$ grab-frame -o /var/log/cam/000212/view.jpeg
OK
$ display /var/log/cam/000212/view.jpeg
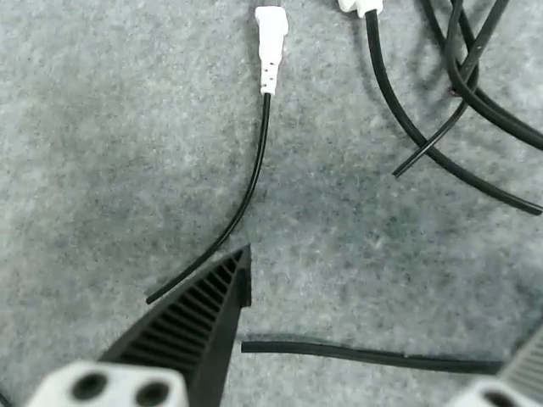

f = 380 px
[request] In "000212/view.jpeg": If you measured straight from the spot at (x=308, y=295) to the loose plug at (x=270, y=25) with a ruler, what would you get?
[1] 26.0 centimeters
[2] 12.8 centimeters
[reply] 2
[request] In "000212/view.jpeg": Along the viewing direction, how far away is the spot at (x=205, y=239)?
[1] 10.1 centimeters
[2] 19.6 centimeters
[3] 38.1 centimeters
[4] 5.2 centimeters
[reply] 2
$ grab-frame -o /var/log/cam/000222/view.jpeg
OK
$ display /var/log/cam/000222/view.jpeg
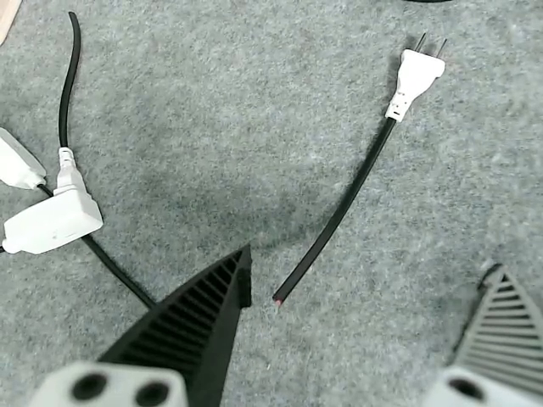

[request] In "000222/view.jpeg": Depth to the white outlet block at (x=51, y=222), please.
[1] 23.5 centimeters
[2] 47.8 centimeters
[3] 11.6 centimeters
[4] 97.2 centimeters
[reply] 1
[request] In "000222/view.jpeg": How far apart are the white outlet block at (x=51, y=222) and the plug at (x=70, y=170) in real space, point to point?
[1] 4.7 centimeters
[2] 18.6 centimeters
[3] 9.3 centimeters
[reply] 1
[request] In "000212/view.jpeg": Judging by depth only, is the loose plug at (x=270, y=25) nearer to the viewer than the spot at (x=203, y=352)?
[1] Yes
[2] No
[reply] 2
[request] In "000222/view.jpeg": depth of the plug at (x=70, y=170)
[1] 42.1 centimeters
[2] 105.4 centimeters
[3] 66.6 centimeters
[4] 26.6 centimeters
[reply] 4
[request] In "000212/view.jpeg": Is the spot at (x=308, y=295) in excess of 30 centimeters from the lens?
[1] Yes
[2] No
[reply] 2
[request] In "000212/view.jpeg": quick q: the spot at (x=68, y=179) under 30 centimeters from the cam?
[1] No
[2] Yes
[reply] 2
